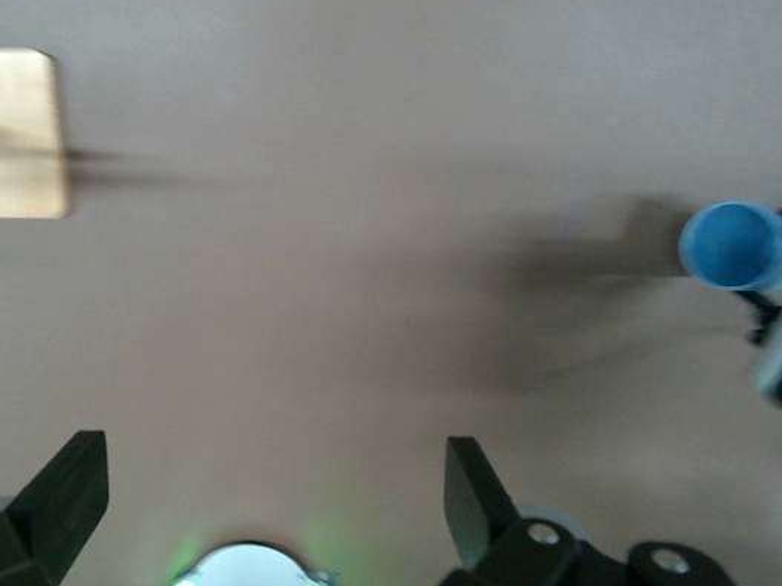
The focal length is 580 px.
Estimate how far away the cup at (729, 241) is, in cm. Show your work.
True size ≈ 8.0 cm
Endpoints: (720, 288), (738, 203)
Size in pixels = √((738 − 720)² + (288 − 203)²) = 87 px
Depth = focal length × true size ÷ size in pixels = 580 × 8.0 ÷ 87 = 53.3 cm
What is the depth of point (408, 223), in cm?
58.7
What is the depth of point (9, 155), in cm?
56.0
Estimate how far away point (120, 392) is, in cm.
64.1
